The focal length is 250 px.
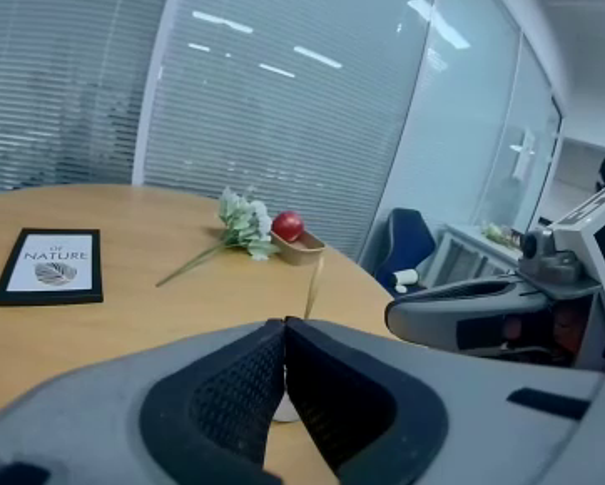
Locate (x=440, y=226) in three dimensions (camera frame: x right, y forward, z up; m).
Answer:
(0.895, 1.565, 0.079)

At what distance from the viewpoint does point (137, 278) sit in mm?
362

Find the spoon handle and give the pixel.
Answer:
(313,285)

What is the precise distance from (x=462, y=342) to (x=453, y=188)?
1609mm

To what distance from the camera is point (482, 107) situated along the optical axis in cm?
127.1

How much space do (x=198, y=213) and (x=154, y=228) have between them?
169 millimetres

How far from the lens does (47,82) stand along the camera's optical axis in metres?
0.448

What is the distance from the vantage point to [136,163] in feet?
2.244

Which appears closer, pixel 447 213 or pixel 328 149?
pixel 328 149

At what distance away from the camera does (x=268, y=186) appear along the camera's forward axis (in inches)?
37.10

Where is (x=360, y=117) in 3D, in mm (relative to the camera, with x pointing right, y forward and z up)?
(253, 968, 512)

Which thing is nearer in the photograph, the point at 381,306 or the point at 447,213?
the point at 381,306

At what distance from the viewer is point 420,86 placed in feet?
3.314

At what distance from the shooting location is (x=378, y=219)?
1273 mm

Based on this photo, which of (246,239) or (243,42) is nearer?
(246,239)

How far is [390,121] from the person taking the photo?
1.039m

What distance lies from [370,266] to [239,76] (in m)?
1.119

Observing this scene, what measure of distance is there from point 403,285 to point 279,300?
1.027m
